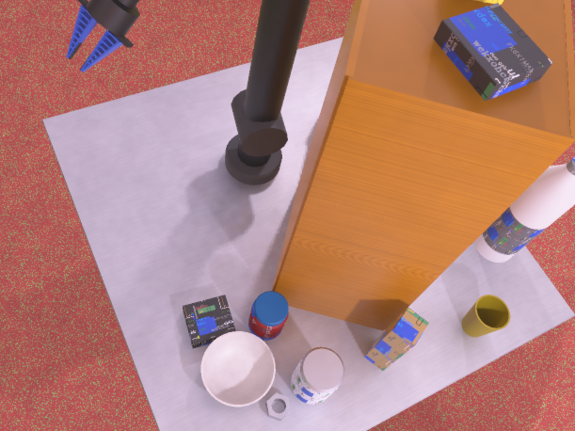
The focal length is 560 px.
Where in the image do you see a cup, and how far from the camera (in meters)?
[488, 314], 1.086 meters

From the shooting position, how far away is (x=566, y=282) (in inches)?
75.67

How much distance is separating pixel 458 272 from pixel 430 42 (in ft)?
2.26

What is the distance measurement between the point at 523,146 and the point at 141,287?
0.73 metres

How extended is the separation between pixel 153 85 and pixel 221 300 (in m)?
1.28

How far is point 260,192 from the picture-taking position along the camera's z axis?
1179 mm

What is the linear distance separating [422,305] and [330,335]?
0.20 metres

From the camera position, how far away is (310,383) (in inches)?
35.28

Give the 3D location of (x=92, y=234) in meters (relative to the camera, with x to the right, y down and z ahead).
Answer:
(-0.376, 0.037, 1.080)

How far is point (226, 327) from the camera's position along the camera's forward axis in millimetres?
1002

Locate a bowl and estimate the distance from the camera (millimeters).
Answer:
(238, 369), 995 millimeters

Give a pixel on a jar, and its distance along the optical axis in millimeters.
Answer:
(268, 315), 955 millimeters

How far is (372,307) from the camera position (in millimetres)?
986

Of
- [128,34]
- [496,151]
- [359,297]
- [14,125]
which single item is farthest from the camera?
[128,34]

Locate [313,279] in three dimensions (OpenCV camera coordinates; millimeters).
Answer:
(44, 108, 940)

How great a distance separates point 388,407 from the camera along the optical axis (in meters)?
1.01

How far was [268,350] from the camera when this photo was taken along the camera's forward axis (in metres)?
0.98

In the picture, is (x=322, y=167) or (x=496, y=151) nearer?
(x=496, y=151)

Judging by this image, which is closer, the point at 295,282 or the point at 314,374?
the point at 314,374

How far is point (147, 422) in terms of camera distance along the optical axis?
1.52m

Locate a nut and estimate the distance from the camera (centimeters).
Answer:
(283,401), 96.9 centimeters
